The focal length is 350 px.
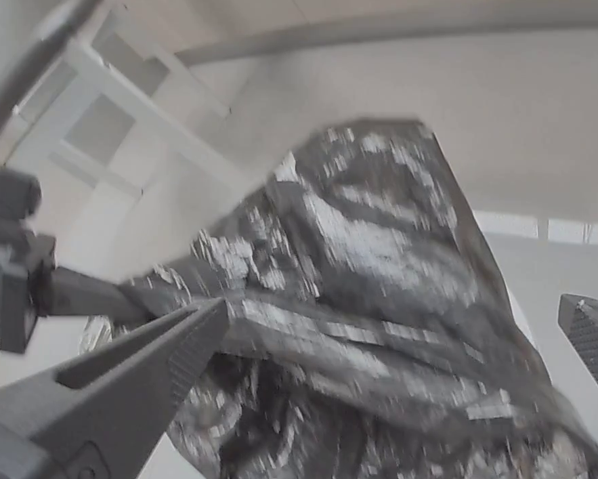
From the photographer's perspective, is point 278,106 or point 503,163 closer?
point 503,163

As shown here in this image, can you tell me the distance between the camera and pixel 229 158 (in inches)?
31.43

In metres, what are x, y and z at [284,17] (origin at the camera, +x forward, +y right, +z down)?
(0.654, -0.049, -0.461)

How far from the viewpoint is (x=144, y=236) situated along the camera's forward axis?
0.874m

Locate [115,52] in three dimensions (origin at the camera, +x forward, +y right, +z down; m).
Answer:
(1.070, -0.672, -0.588)

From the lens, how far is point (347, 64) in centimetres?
69.2

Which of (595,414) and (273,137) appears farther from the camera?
(273,137)

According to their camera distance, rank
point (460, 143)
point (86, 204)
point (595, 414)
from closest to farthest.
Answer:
point (595, 414) < point (460, 143) < point (86, 204)

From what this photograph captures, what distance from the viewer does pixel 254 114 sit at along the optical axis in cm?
80.9

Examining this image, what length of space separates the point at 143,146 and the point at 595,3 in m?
1.229

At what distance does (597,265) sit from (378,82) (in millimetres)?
501

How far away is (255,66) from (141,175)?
0.456m

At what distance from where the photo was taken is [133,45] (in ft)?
3.535

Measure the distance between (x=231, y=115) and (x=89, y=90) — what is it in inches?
20.23

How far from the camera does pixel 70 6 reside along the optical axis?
1.185ft

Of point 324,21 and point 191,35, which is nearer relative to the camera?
point 324,21

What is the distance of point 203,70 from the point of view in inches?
42.49

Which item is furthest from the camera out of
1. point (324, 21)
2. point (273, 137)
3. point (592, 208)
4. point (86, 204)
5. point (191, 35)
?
point (86, 204)

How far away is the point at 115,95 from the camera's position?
1.311 feet

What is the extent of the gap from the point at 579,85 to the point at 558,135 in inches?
3.96

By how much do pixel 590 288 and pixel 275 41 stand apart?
884mm

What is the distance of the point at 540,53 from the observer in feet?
1.419

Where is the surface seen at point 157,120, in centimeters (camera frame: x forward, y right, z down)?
(44.7, -19.3, -14.5)
